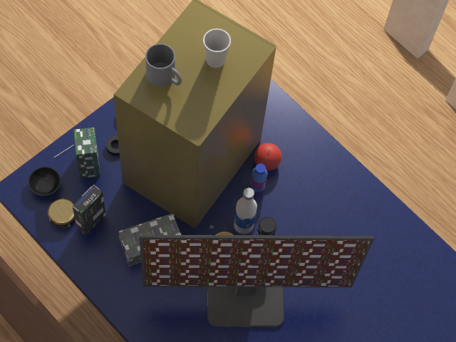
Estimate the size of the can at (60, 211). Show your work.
True size ≈ 8.9 cm
Edge pixels: (60, 199), (62, 228)
Apparent size = √((62 − 60)² + (228 − 199)²) = 29 px
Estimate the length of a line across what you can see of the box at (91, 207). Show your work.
True size ≈ 11.5 cm
Edge pixels: (76, 223), (103, 196)
Apparent size = √((103 − 76)² + (223 − 196)²) = 38 px
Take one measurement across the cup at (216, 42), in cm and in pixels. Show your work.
True size ≈ 10.1 cm
Edge pixels: (216, 28), (216, 67)
Apparent size = 67 − 28 = 39 px
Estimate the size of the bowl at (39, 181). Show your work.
True size ≈ 9.5 cm
Edge pixels: (28, 181), (60, 181)
Apparent size = 60 − 28 = 32 px
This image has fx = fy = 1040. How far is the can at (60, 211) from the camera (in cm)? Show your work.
Depth = focal length × true size / apparent size = 1040 × 8.9 / 29 = 319.2 cm
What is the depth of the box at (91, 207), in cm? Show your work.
Depth = focal length × true size / apparent size = 1040 × 11.5 / 38 = 314.7 cm
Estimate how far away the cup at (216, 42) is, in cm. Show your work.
Depth = focal length × true size / apparent size = 1040 × 10.1 / 39 = 269.3 cm
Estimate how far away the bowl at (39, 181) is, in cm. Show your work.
Depth = focal length × true size / apparent size = 1040 × 9.5 / 32 = 308.8 cm
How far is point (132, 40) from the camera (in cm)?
424.6
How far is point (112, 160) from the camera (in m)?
3.180
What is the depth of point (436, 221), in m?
3.957
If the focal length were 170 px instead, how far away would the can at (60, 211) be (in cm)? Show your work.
Depth = focal length × true size / apparent size = 170 × 8.9 / 29 = 52.2 cm
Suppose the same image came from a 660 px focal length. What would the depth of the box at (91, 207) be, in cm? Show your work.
Depth = focal length × true size / apparent size = 660 × 11.5 / 38 = 199.7 cm
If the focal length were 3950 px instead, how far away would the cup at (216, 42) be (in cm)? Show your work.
Depth = focal length × true size / apparent size = 3950 × 10.1 / 39 = 1022.9 cm
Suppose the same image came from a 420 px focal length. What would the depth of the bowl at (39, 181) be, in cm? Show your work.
Depth = focal length × true size / apparent size = 420 × 9.5 / 32 = 124.7 cm
